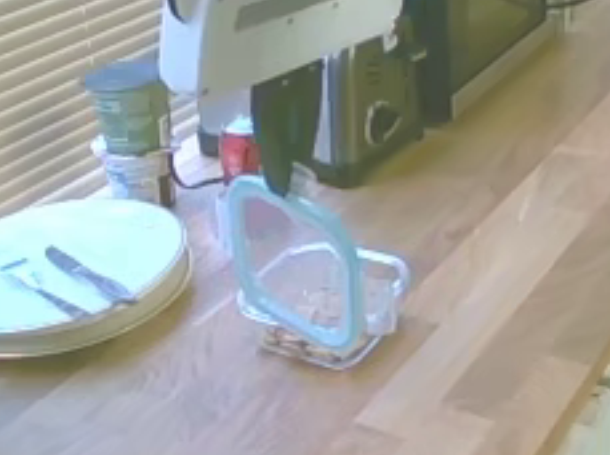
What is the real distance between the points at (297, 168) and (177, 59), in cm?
14.6
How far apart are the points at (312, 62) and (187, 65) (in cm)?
11.5
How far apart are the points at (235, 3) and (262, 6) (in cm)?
2.7
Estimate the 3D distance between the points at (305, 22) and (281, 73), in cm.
3.6
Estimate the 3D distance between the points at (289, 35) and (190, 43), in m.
0.078
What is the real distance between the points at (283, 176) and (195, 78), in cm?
13.4
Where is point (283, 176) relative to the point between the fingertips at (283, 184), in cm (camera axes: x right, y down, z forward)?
0.2, -0.5, -1.8
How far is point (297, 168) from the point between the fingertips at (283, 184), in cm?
1.9
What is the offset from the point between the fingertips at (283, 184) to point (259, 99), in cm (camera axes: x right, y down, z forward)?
-1.2, -5.6, -4.4
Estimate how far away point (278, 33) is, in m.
0.642
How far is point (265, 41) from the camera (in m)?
0.634
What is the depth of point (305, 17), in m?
0.657
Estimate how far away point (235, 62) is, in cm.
61.9
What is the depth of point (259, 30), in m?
0.627
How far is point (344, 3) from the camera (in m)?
0.686
